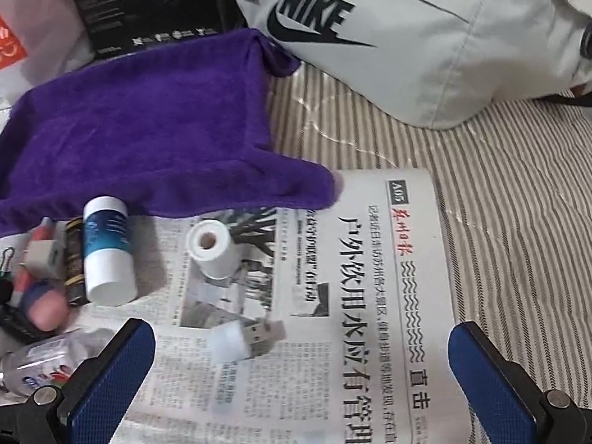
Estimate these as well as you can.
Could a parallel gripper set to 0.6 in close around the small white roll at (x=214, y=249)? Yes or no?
No
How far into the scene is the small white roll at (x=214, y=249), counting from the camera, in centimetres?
The camera is 20.4 cm from the small white roll at (x=214, y=249).
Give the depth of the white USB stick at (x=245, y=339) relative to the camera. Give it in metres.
0.185 m from the camera.
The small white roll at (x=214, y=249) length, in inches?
Probably 1.7 in.
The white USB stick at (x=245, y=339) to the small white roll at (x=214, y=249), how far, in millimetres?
Approximately 57 mm.
